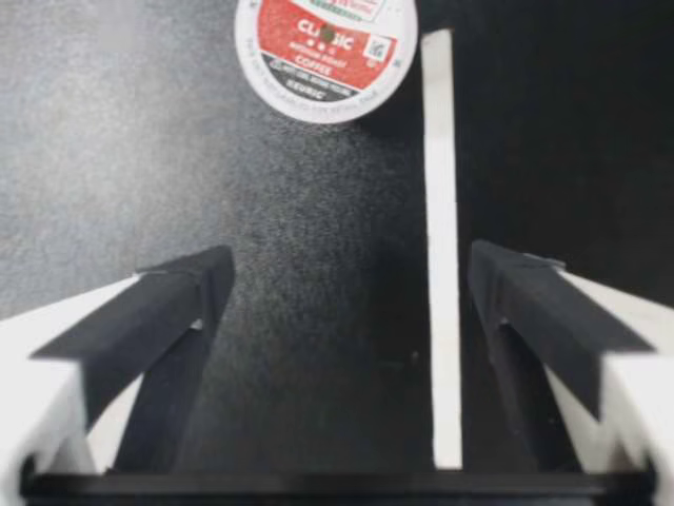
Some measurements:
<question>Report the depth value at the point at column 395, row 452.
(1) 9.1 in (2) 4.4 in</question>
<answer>(1) 9.1 in</answer>
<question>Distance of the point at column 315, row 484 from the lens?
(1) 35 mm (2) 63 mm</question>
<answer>(2) 63 mm</answer>
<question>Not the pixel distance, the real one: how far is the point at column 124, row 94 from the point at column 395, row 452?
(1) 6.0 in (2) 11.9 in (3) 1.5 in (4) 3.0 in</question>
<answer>(1) 6.0 in</answer>
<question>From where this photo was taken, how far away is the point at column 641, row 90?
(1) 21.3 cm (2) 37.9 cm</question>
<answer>(1) 21.3 cm</answer>
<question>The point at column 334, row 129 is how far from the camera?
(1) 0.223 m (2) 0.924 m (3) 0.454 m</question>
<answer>(1) 0.223 m</answer>
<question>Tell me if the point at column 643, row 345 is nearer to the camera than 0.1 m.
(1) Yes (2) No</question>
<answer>(1) Yes</answer>
